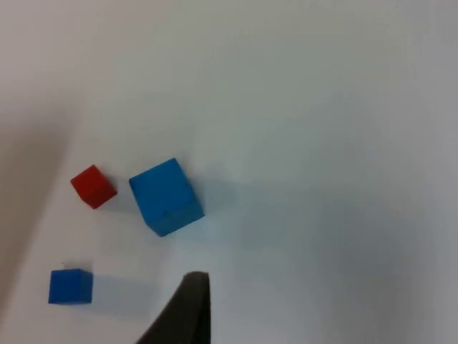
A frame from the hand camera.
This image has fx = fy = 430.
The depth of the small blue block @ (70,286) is 39.9 cm.
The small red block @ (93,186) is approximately 3.2 cm in width.
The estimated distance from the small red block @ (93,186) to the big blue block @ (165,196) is 8.6 cm.
